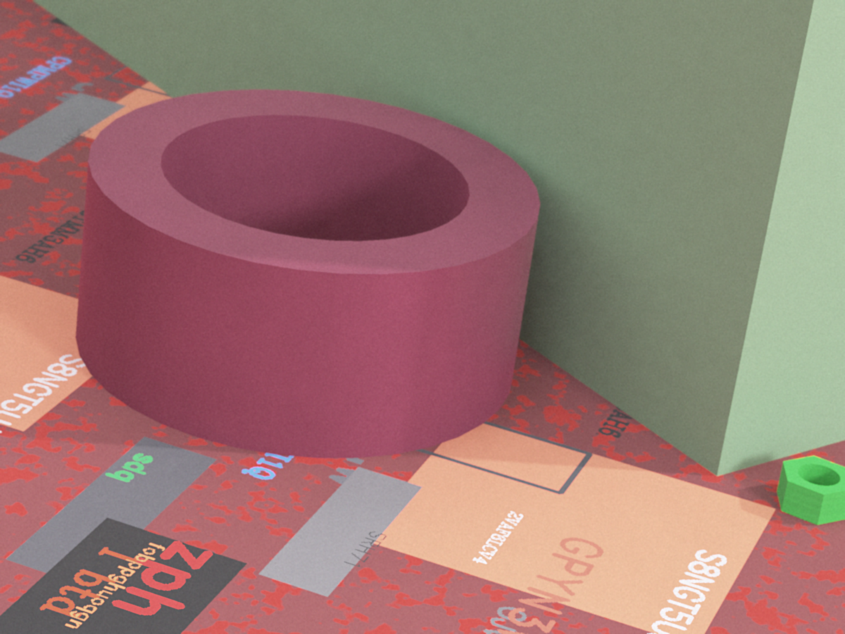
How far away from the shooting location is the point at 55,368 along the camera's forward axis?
1.996ft

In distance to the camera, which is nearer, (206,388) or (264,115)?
(206,388)

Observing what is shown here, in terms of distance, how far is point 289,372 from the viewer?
0.574 metres

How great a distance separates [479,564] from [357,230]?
0.135 m

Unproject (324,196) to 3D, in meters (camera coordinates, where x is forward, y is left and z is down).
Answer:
(0.656, 0.026, -0.031)

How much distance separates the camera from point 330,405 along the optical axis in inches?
22.80

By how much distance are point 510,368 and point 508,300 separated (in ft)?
0.083

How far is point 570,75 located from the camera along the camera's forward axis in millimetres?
620

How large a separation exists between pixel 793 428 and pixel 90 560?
0.594ft

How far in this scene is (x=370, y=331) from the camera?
1.878 feet

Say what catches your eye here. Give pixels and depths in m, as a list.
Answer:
- nut [812,489]: 0.583 m

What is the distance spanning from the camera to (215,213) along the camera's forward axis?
64.9 centimetres

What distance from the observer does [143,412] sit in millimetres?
593

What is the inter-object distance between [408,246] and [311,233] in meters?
0.084

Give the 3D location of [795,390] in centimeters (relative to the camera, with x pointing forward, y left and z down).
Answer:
(60.5, -9.0, 1.8)

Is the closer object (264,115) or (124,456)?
(124,456)

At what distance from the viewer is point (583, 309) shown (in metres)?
0.631
